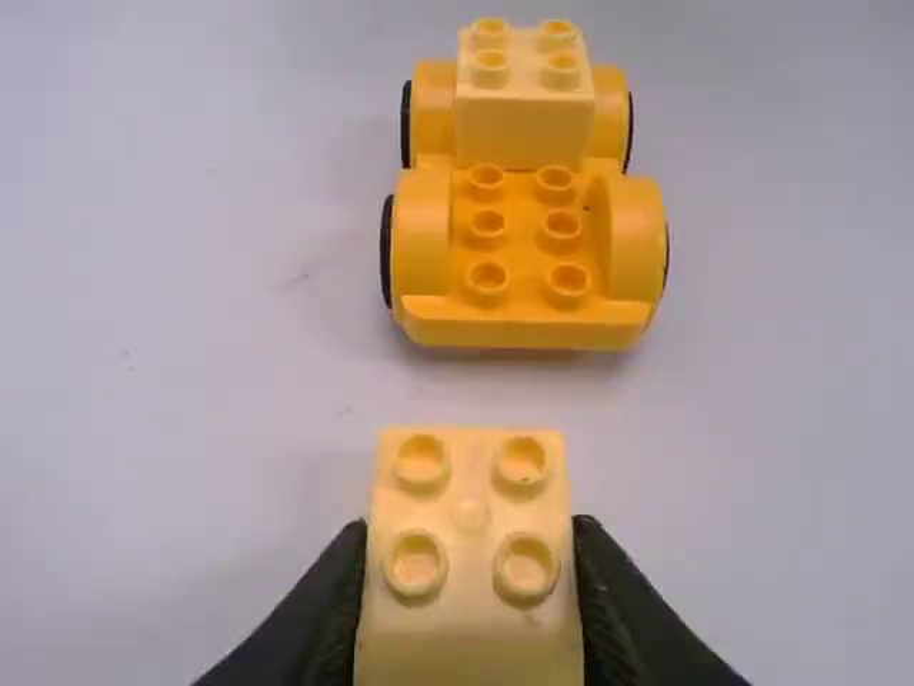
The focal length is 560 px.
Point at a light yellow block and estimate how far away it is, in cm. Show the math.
Position in the image: (524, 96)
Edge pixels: (456, 94), (594, 94)
Size in the image = 594 - 456 = 138 px
Physical size: about 3.1 cm
Distance = focal length * physical size / size in the image = 560 * 3.1 / 138 = 12.6 cm
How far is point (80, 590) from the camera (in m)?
0.10
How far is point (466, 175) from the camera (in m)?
0.13
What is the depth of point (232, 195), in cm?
16.1
